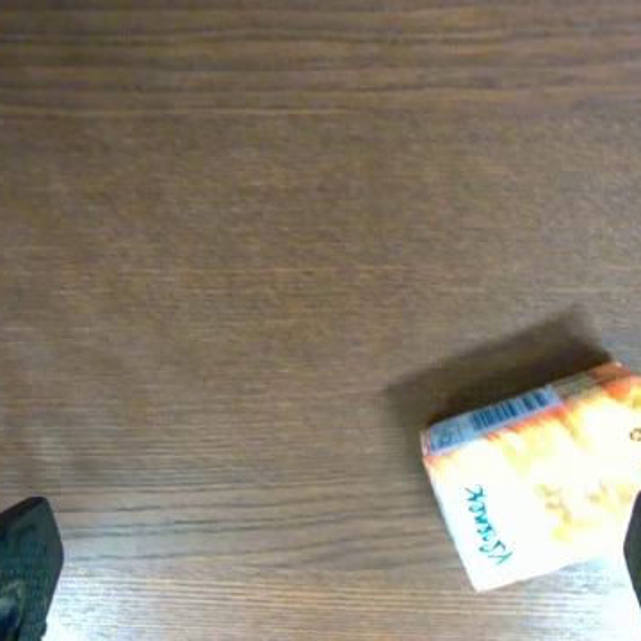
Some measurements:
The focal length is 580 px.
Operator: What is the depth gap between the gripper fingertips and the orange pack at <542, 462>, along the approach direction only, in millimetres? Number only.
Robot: 76
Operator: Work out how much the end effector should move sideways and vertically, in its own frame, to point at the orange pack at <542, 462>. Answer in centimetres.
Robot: 6.3 to the right, 5.0 down
